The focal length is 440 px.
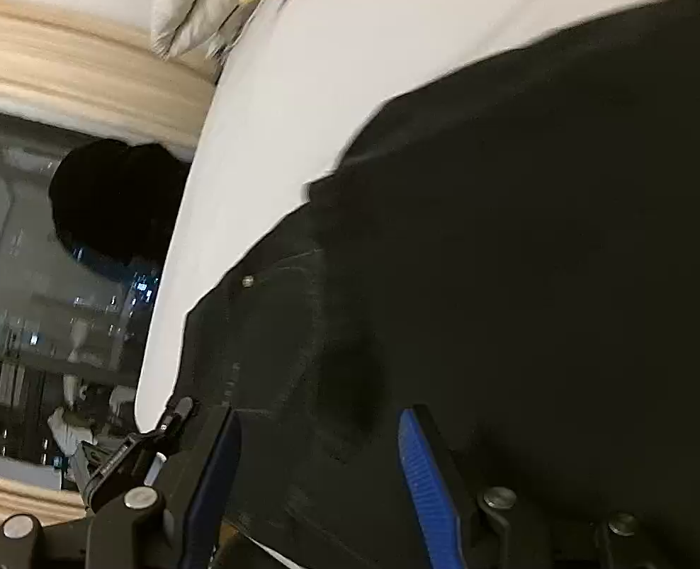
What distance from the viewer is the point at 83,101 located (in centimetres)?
199.2

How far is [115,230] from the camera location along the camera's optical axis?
180.9 cm

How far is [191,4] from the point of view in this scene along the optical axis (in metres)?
1.234

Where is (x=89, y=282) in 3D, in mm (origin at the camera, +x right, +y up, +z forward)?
(-1582, 23, 2312)

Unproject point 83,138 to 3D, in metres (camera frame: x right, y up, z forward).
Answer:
(-1.595, 0.908, 2.173)

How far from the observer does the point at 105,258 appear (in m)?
1.911

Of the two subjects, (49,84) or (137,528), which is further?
(49,84)

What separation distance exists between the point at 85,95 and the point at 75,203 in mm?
833

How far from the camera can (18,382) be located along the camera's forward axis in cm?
230.9

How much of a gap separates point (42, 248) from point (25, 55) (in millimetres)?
1212

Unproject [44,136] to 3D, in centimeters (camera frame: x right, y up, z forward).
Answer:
(-183.7, 92.9, 205.3)

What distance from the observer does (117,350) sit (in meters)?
2.385

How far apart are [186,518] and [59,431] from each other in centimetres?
313.5

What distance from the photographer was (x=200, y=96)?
2353 mm

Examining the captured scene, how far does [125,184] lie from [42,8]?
153.9cm

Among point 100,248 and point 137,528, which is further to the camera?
point 100,248

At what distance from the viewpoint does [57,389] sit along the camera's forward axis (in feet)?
8.046

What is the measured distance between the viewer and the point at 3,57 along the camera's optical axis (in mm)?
1677

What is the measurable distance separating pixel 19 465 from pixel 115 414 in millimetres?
876

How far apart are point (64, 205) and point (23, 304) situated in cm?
87.8

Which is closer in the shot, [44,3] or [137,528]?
[137,528]
